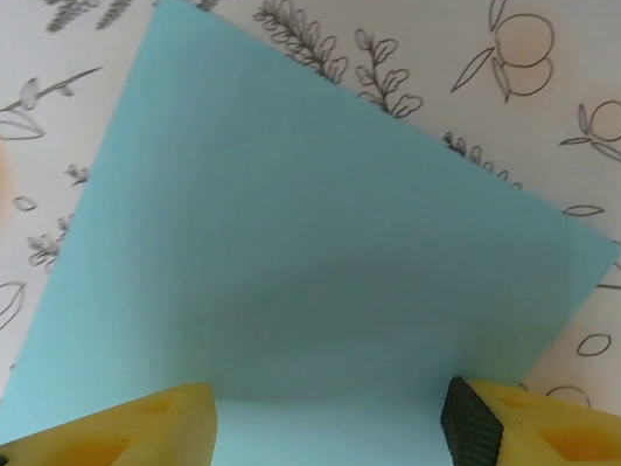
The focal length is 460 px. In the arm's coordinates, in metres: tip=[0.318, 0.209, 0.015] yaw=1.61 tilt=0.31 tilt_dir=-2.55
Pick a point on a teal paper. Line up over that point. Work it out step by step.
Teal paper: pixel (278, 244)
Where the gripper would land: (337, 394)
Offset right in the picture ≈ -0.012 m
Offset up in the picture ≈ 0.032 m
Picture right, in the arm's axes = (cos(yaw), sin(yaw)) = (cos(1.61), sin(1.61)) = (-0.039, 0.999)
Picture up, in the arm's axes = (-sin(yaw), cos(yaw)) = (-0.999, -0.039)
Move = offset right × picture right + offset up × picture up = -0.012 × (-0.039, 0.999) + 0.032 × (-0.999, -0.039) = (-0.032, -0.013) m
Target = tip + move = (0.318, 0.209) + (-0.032, -0.013) = (0.286, 0.196) m
Distance to move = √((-0.032)² + (-0.013)²) = 0.035 m
Lined up to begin with (within 0.02 m)? 0.035 ≥ 0.02, so no
